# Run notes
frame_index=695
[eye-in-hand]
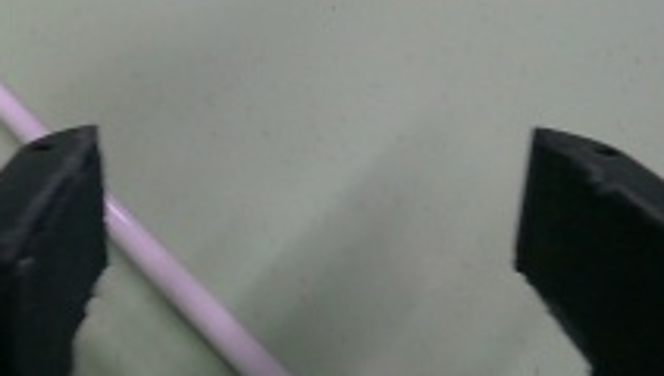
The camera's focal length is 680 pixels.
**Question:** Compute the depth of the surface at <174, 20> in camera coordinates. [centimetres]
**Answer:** The surface at <174, 20> appears at a camera distance of 15.6 cm.

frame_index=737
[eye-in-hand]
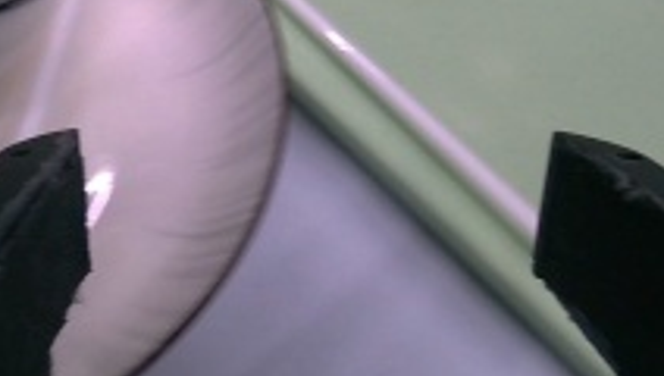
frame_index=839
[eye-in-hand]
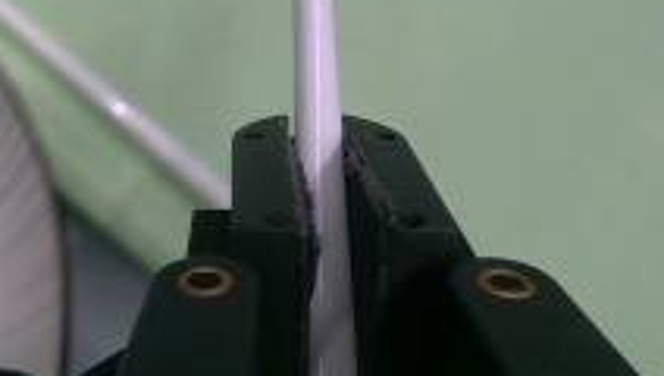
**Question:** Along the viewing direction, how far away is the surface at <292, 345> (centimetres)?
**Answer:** The distance from the camera to the surface at <292, 345> is 7.1 cm.

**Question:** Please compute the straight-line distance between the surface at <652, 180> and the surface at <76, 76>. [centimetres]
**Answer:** The Euclidean distance from the surface at <652, 180> to the surface at <76, 76> measures 15.5 cm.

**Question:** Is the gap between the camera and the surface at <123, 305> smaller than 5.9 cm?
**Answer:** No

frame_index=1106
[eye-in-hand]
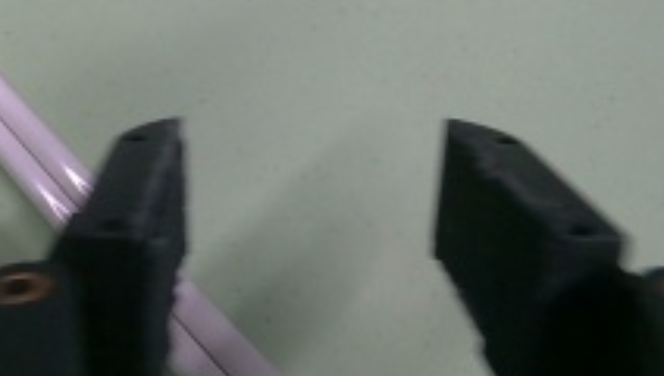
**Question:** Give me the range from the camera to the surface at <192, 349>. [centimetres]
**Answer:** The camera sees the surface at <192, 349> at a depth of 12.6 cm.

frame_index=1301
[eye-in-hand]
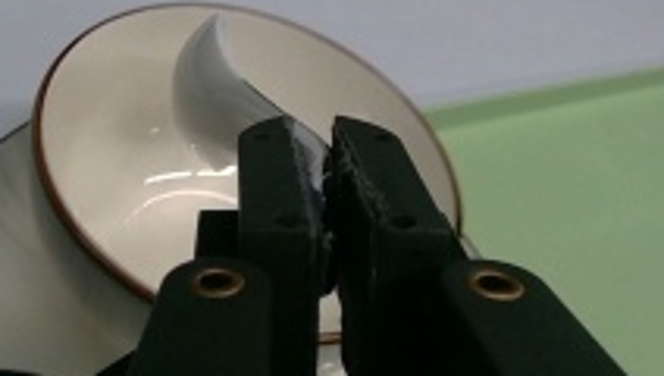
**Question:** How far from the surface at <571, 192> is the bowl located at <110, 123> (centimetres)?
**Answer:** In the real scene, the bowl located at <110, 123> and the surface at <571, 192> are separated by 23.4 cm, point to point.

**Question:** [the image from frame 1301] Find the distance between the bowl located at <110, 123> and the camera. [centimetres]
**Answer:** Relative to the camera, the bowl located at <110, 123> sits at a depth of 19.5 cm.

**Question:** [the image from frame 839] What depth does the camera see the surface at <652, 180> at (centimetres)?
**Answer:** The surface at <652, 180> appears at a camera distance of 19.5 cm.

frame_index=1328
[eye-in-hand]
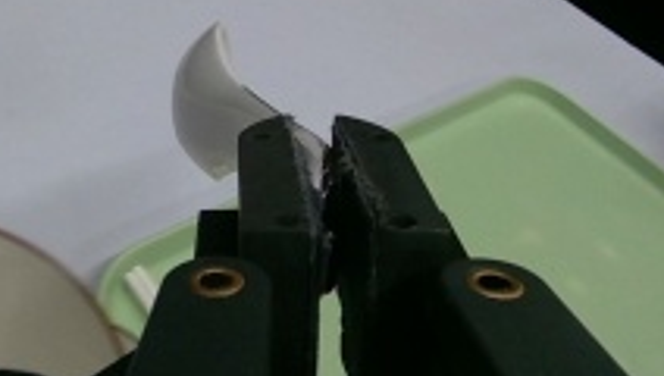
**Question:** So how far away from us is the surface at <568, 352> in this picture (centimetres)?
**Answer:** The camera is separated from the surface at <568, 352> by 6.3 cm.

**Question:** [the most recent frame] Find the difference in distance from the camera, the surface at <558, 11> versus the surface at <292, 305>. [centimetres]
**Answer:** The range offset of the surface at <558, 11> beyond the surface at <292, 305> is 57.3 cm.

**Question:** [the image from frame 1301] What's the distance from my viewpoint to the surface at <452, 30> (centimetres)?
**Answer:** From the lens, the surface at <452, 30> is about 40.8 cm away.

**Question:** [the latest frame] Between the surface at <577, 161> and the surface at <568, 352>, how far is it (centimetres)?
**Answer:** As the crow flies, the surface at <568, 352> to the surface at <577, 161> is 42.6 cm.

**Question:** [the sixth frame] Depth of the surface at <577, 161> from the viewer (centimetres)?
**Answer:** The distance from the camera to the surface at <577, 161> is 46.5 cm.

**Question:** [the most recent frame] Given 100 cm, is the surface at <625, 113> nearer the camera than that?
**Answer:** Yes

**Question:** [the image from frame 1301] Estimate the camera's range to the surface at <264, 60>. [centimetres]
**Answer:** Relative to the camera, the surface at <264, 60> sits at a depth of 21.7 cm.

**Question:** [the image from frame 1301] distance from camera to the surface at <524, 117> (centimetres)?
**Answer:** Along the camera's viewing axis, the surface at <524, 117> is 36.9 cm out.

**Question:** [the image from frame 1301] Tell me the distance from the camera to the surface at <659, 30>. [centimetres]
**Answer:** Judging by eye, the surface at <659, 30> is 52.3 cm from the camera.

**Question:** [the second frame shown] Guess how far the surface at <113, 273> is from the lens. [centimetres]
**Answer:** Judging by eye, the surface at <113, 273> is 14.9 cm from the camera.

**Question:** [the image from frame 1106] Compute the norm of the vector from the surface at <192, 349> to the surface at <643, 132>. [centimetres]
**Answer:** Straight-line distance, the surface at <192, 349> to the surface at <643, 132>: 12.5 cm.

